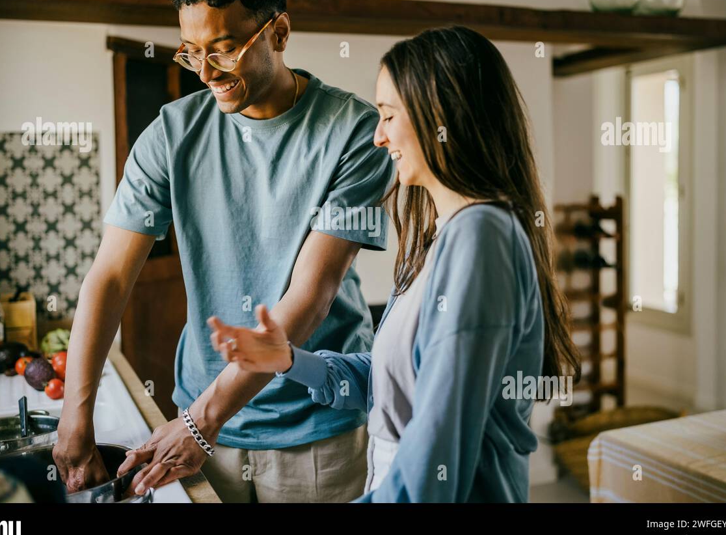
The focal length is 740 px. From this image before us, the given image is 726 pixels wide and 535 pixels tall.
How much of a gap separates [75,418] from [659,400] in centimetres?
289

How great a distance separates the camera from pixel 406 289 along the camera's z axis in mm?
953

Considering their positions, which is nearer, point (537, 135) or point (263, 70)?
point (263, 70)

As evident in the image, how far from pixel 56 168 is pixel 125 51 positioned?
1.30 feet

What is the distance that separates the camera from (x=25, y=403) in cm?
120

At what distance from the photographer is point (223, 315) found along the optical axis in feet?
4.17

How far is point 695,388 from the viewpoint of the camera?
231 cm

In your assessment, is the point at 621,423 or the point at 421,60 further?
the point at 621,423

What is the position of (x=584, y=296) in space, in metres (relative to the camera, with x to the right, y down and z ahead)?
(1.12, 0.15, 3.78)

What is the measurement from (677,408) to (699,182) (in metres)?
1.47

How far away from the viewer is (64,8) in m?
1.70

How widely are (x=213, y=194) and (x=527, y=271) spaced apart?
24.8 inches

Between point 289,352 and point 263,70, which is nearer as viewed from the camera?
point 289,352

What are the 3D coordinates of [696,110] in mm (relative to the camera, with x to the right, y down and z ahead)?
(979, -460, 2199)

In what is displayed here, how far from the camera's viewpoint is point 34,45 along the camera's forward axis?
190 centimetres

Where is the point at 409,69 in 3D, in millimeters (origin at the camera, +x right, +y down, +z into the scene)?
(55, -233, 870)

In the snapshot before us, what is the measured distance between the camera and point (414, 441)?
31.5 inches

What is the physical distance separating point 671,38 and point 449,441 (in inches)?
76.5

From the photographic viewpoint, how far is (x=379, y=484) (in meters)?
0.93

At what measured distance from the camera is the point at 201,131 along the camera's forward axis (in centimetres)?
126

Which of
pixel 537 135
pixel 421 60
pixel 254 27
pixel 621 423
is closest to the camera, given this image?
pixel 421 60

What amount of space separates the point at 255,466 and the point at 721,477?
2.69ft

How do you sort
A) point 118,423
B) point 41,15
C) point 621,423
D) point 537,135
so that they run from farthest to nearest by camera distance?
1. point 621,423
2. point 537,135
3. point 41,15
4. point 118,423
